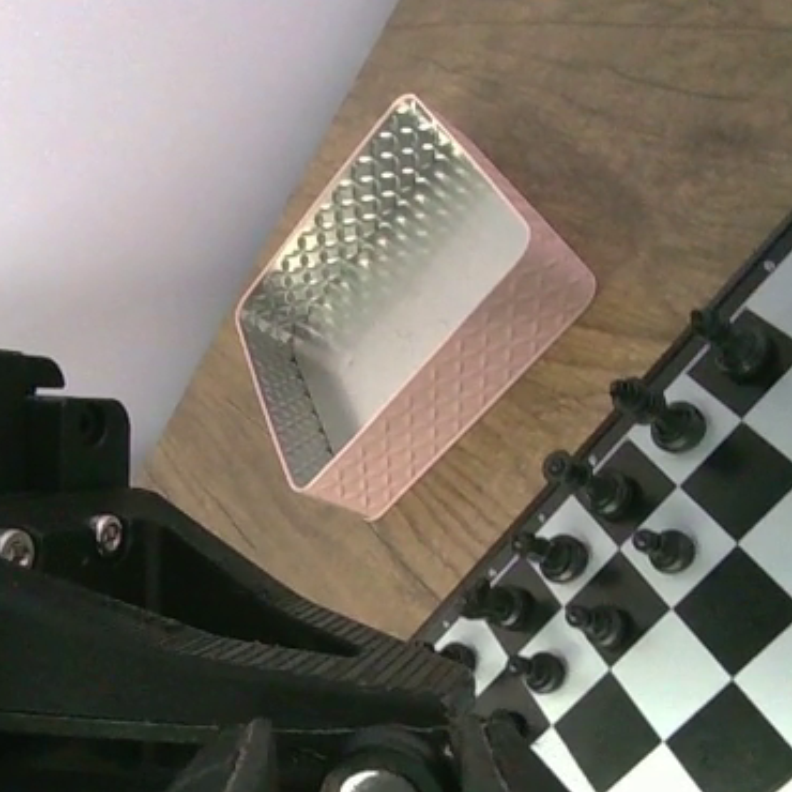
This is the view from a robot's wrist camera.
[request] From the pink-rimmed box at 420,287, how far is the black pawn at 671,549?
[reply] 23.7 cm
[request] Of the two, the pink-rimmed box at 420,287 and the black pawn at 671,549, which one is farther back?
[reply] the pink-rimmed box
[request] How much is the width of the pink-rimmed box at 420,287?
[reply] 17.9 cm
